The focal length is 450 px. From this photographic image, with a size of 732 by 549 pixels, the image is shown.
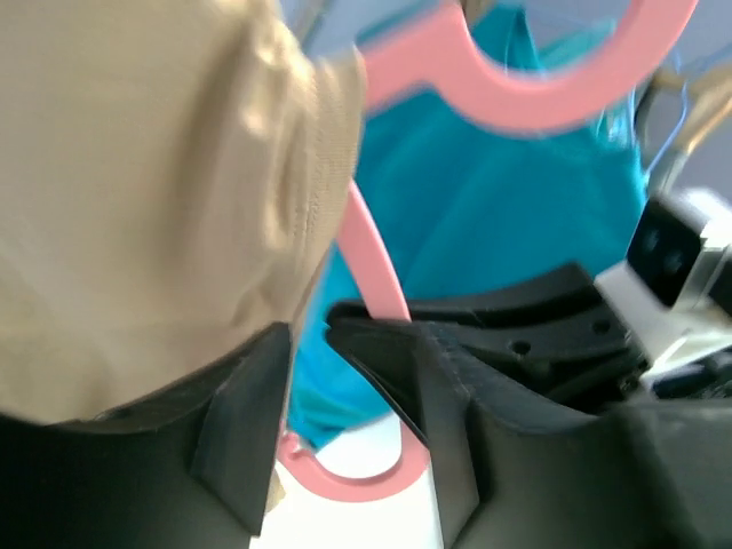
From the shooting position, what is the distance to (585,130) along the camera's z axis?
426 millimetres

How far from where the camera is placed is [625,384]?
181 mm

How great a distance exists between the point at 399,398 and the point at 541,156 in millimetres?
339

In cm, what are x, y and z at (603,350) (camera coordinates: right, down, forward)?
(9.2, 2.7, 17.5)

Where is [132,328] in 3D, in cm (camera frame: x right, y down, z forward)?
(-8.8, 1.8, 16.5)

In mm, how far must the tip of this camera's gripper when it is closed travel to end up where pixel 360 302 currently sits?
46

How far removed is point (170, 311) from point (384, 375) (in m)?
0.092

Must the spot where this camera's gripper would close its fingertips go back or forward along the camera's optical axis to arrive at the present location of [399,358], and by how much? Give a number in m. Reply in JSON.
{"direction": "forward", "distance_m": 0.043}

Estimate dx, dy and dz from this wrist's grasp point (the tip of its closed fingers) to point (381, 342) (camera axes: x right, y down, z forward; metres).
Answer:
(0.011, 0.010, 0.040)

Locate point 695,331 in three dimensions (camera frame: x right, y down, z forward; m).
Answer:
(0.136, 0.021, 0.184)

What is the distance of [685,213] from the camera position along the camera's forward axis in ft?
0.601

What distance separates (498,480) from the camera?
0.061 m

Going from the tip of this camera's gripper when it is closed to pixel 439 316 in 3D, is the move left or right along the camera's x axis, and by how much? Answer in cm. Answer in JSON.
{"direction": "right", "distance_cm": 3.7}

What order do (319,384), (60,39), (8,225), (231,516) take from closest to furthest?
(231,516)
(60,39)
(8,225)
(319,384)

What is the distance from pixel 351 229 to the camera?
0.168 metres

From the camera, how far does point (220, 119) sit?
134mm

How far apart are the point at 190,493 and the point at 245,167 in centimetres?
9.8

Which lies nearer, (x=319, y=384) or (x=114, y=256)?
(x=114, y=256)

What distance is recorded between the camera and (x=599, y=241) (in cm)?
41.1

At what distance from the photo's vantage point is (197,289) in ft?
0.555

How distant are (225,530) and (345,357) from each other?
0.365ft

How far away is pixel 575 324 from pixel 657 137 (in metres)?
0.460

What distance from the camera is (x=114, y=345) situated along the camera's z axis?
16.2 centimetres

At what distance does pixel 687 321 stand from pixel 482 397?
6.04 inches

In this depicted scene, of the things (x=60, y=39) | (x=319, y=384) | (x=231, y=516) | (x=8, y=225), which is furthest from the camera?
(x=319, y=384)

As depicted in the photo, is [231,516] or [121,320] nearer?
[231,516]

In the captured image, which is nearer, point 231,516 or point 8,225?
point 231,516
